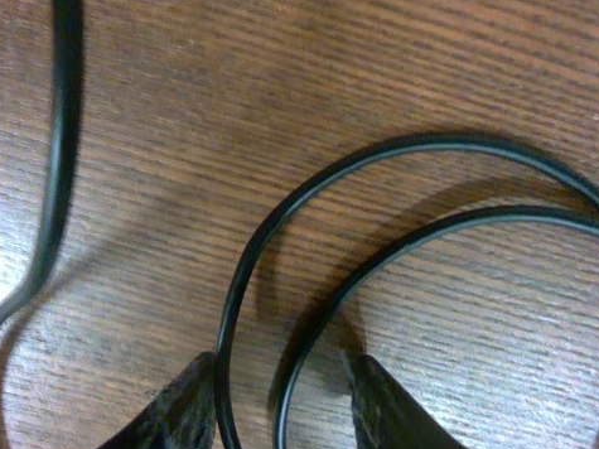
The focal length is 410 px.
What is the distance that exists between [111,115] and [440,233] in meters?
0.075

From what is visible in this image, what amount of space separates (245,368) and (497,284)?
6.2 cm

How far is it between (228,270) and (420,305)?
45mm

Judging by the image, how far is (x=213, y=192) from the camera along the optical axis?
0.089 metres

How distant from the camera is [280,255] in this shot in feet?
0.302

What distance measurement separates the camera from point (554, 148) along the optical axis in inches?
3.42

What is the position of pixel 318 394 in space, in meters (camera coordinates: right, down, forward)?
(0.005, 0.041, 0.100)

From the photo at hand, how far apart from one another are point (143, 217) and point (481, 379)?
88 mm

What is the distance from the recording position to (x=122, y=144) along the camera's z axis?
0.087m

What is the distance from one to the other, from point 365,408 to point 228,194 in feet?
0.169

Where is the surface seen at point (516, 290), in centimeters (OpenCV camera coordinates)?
(4.9, 1.5, 9.4)

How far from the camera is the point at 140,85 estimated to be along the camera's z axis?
0.275ft

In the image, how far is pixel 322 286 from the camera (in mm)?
94

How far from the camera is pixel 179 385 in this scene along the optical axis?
0.242 feet

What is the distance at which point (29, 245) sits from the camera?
0.300ft

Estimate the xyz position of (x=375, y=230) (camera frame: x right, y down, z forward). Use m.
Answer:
(0.017, 0.001, 0.091)

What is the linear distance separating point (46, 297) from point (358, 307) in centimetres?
7.3

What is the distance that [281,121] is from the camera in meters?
0.086
